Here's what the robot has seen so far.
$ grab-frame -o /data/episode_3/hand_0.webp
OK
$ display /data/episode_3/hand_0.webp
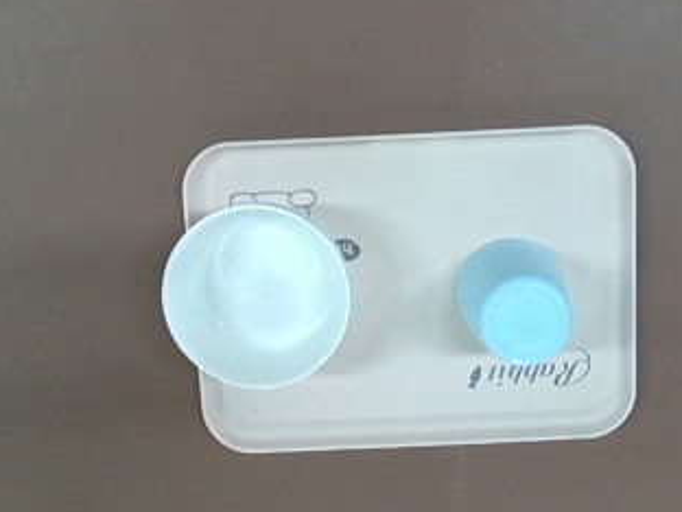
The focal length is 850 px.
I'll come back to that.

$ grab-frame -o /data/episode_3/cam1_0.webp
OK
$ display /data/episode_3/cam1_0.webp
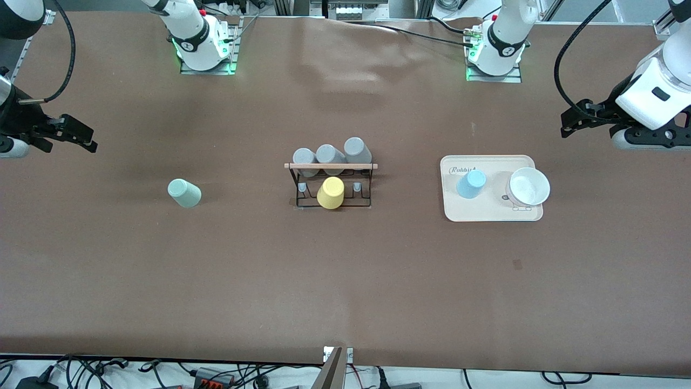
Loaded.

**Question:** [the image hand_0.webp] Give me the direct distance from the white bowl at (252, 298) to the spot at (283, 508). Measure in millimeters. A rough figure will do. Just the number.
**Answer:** 162

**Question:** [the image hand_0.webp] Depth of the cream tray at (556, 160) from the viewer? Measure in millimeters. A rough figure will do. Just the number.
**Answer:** 565

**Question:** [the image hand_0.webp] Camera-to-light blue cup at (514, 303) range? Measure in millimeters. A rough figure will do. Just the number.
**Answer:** 498

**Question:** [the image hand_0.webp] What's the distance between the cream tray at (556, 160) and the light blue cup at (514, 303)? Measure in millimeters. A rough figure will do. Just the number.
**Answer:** 121

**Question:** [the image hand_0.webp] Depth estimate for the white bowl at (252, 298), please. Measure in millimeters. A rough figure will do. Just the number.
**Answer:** 582

